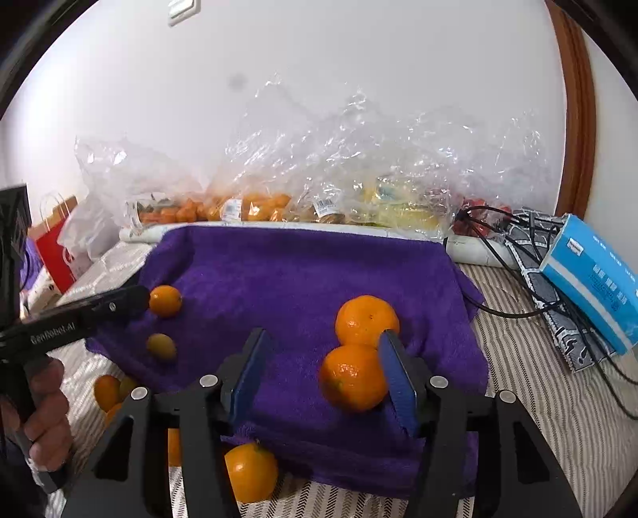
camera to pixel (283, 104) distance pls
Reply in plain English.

Seen from the camera, pixel (283, 104) lies at a depth of 29.0 cm.

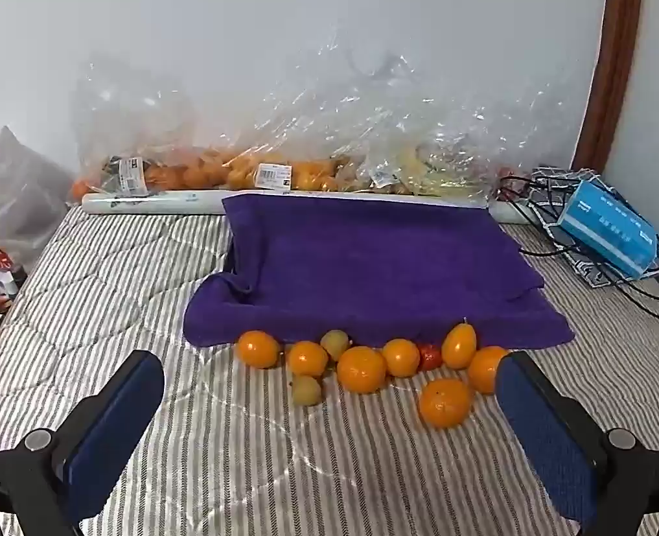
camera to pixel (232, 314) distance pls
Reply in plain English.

Seen from the camera, pixel (232, 314) lies at a depth of 34.5 cm.

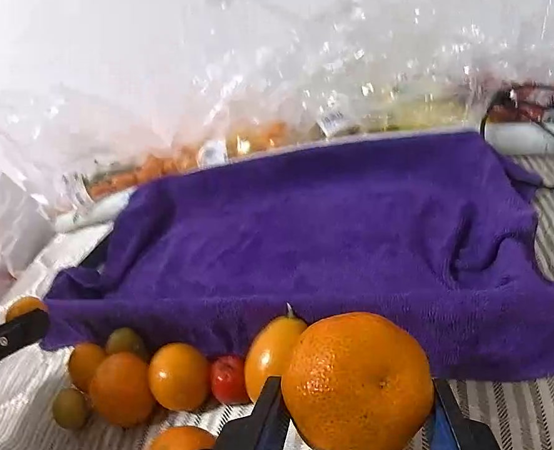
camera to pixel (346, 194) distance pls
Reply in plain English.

Seen from the camera, pixel (346, 194) lies at a depth of 31.3 cm.

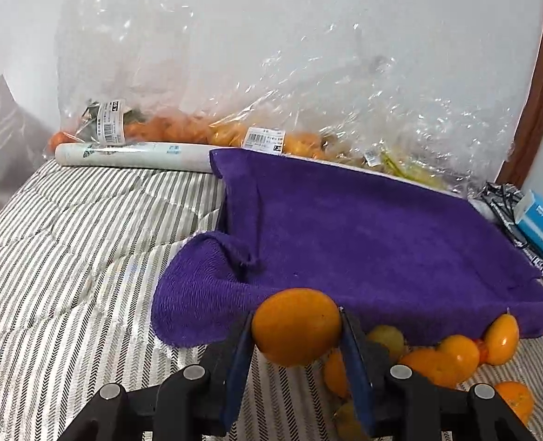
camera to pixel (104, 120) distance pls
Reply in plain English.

Seen from the camera, pixel (104, 120) lies at a depth of 28.0 cm.

